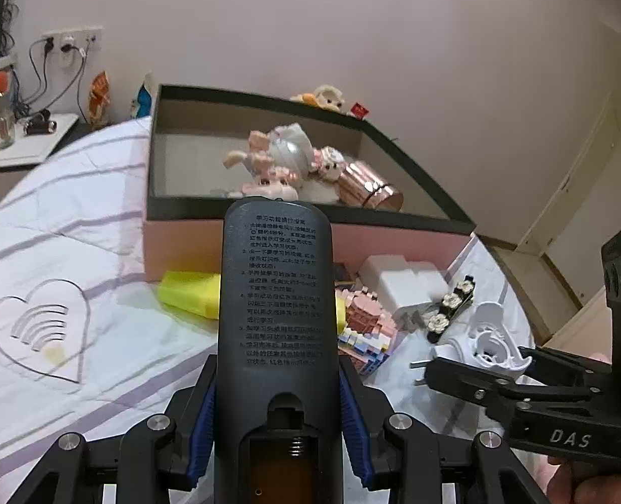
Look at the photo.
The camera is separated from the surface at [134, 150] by 26.8 cm.
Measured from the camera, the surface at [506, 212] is 226.3 cm away.
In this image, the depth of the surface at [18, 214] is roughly 15.6 cm.
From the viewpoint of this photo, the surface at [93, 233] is 17.4 cm away.
